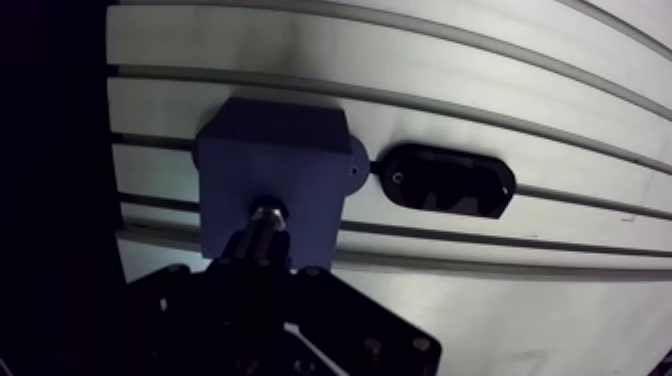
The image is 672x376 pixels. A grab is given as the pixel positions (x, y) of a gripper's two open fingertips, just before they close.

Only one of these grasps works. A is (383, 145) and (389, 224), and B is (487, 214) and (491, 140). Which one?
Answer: B

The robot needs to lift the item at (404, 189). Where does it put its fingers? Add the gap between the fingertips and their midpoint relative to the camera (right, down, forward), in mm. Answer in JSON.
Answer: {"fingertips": [[450, 216], [454, 132]], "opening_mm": 65, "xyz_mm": [83, -15, 256]}

